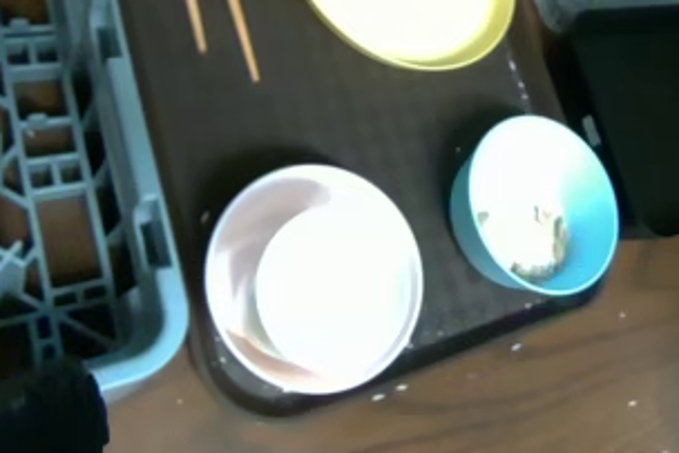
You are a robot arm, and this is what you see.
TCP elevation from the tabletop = 32.2cm
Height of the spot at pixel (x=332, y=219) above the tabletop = 3.3cm
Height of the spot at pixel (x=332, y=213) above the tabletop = 3.5cm
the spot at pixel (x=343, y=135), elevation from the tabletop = 0.0cm
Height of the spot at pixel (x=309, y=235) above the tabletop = 2.7cm
